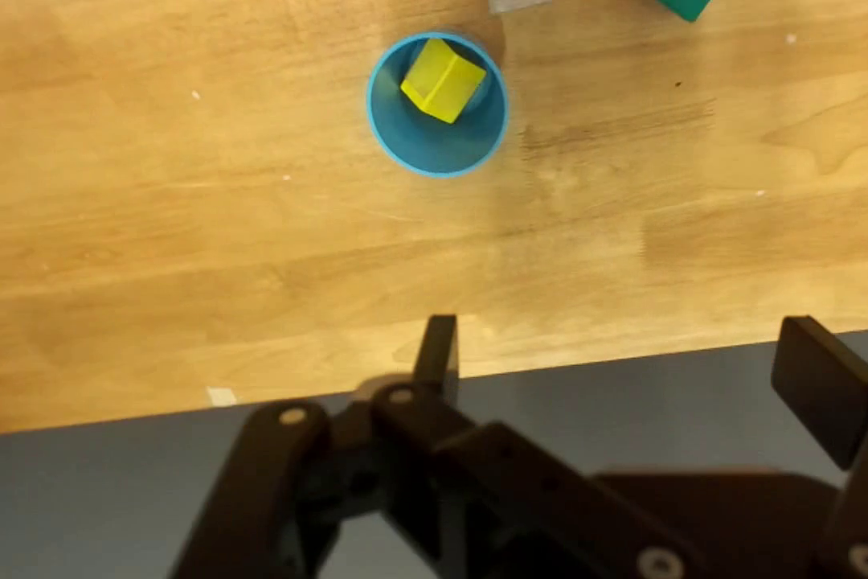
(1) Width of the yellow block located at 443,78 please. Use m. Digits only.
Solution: 0.040
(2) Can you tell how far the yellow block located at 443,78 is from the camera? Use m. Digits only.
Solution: 0.354
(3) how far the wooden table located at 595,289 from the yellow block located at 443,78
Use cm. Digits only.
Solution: 20.8
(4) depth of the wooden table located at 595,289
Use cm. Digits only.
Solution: 47.9
